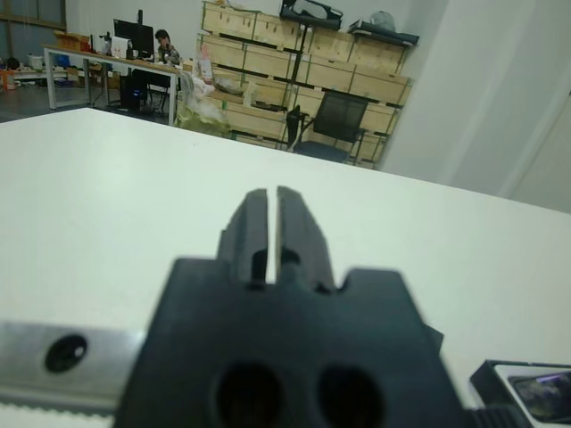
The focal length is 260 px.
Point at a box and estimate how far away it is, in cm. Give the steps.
Position in the image: (68, 40)
Edge pixels: (56, 38), (89, 45)
Span in the image = sqrt((89 - 56)^2 + (45 - 38)^2) = 34 px
Real span ≈ 41.4 cm
Depth = focal length * real span / span in the image = 260 * 41.4 / 34 = 316.6 cm
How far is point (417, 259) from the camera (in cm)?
31.5
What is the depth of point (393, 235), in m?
0.361
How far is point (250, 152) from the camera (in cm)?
58.6
